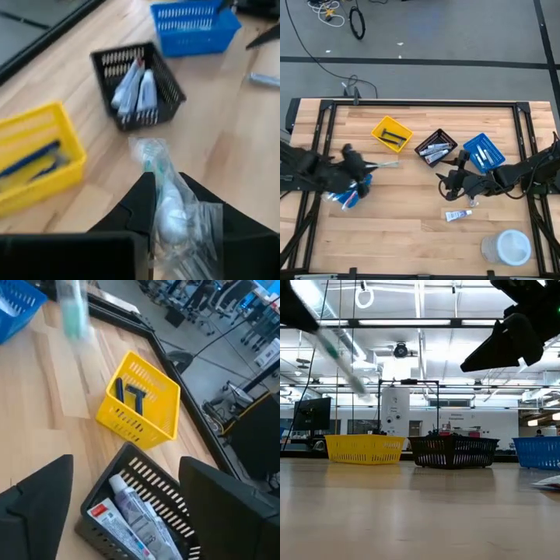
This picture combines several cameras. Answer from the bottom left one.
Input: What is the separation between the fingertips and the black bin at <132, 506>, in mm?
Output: Roughly 180 mm.
